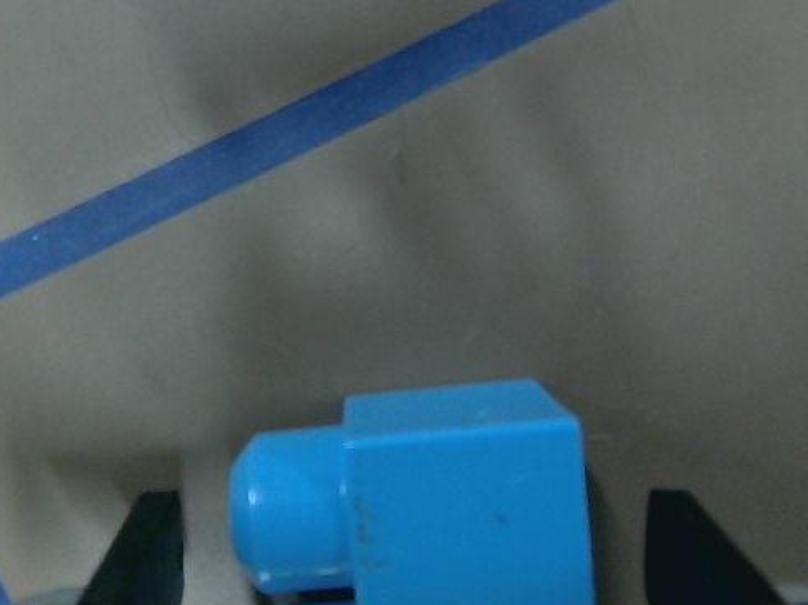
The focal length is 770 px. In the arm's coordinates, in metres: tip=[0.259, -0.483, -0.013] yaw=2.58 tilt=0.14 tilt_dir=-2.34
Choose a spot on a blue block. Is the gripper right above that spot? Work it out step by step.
Blue block: pixel (455, 510)
Where the gripper would land: (419, 506)
Gap right in the image ≈ 0.002 m
Gap up in the image ≈ 0.013 m
Image right, in the arm's axes = (cos(yaw), sin(yaw)) = (cos(2.58), sin(2.58)) = (-0.846, 0.533)
Image up, in the arm's axes = (-sin(yaw), cos(yaw)) = (-0.533, -0.846)
Move = gap right · image right + gap up · image up = 0.002 · (-0.846, 0.533) + 0.013 · (-0.533, -0.846) = (-0.009, -0.010) m
New position = tip + move = (0.259, -0.483) + (-0.009, -0.010) = (0.250, -0.493) m
Distance to move = √((-0.009)² + (-0.010)²) = 0.013 m
Lined up (within 0.02 m)? 0.013 < 0.02, so yes
